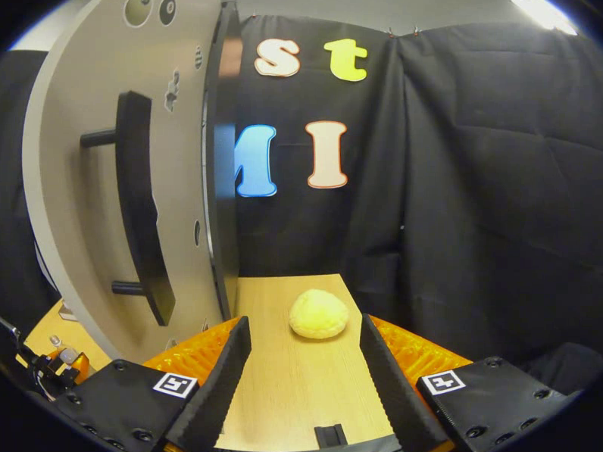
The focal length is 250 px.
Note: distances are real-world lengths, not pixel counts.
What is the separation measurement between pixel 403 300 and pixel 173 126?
1008 millimetres

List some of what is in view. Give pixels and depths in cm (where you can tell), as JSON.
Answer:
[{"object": "table", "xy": [294, 389], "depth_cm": 43.3}, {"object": "door", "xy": [82, 192]}]

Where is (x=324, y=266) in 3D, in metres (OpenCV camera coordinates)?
(0.101, 0.203, 1.042)

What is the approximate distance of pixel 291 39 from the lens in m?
0.75

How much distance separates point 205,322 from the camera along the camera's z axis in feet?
1.18

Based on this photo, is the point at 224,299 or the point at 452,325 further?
the point at 452,325

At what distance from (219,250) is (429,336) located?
2.866 ft

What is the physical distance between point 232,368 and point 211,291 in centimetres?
36.4

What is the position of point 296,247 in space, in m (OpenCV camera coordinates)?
(-0.020, 0.102, 0.992)

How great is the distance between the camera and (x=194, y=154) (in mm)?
318

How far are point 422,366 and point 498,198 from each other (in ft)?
2.50

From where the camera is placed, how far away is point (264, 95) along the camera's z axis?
2.616 ft

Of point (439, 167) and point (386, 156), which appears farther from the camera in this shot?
point (386, 156)

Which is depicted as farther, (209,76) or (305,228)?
(305,228)

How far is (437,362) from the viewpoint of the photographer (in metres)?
0.08

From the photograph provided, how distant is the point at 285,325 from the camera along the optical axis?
664 millimetres

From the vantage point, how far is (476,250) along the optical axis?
0.66 metres

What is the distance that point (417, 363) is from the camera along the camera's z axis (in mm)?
83
